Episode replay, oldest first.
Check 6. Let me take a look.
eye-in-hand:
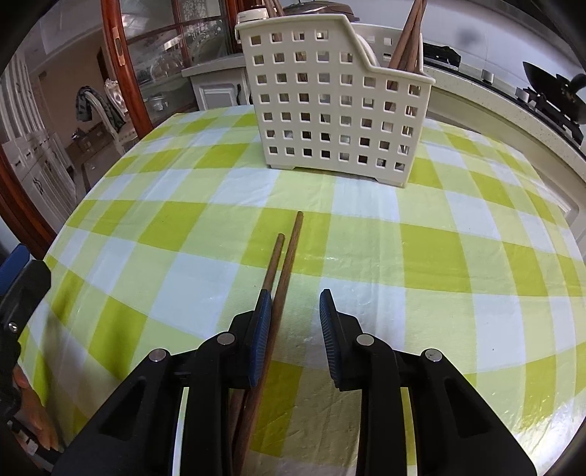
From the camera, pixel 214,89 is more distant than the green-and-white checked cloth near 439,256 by 0.573 m.
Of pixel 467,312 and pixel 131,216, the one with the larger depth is pixel 131,216.
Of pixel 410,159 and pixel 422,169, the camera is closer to pixel 410,159.
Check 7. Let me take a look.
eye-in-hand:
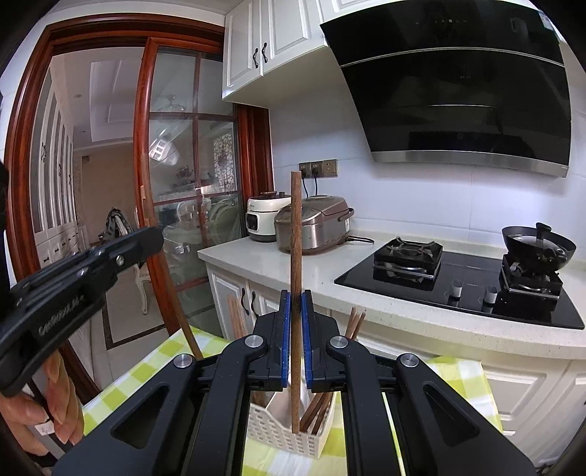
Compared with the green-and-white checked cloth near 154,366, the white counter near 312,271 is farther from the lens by 0.329 m.
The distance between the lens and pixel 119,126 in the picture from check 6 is 1.446 m.
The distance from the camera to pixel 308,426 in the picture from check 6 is 0.088 m.
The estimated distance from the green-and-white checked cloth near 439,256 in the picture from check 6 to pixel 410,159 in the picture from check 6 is 0.084 m.
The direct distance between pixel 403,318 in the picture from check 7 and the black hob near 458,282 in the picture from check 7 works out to 0.191 m.
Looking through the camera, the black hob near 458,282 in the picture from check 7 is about 0.462 m away.
